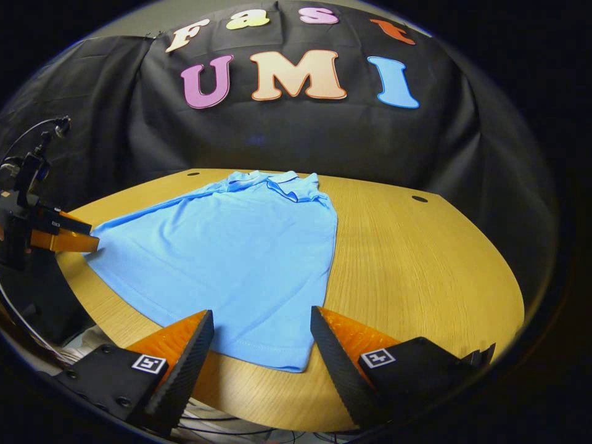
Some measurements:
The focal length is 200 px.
[request] How far away does the round wooden table at (421, 264) sit from the point where this was shot? Round it.
[reply] 10 in.
[request] Compare the depth of the spot at pixel (116, 250) and the spot at pixel (224, 184). Which is farther?
[reply] The spot at pixel (224, 184).
[request] What is the true 3D distance from the spot at pixel (377, 183) to the round wooden table at (421, 264)? Round it.
[reply] 20 in.
[request] What's the camera depth reading for the light blue polo shirt at (235, 259)? Round it.
[reply] 10 in.
[request] Judging by depth only, is the spot at pixel (377, 183) nearer to the viewer than the spot at pixel (298, 217)? (yes/no)
[reply] No.
[request] Looking at this photo, what's the depth of the spot at pixel (313, 148)? Round it.
[reply] 28 in.
